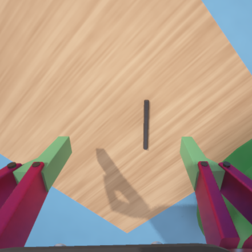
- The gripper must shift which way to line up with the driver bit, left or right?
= right
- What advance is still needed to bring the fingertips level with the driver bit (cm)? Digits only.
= 3.0
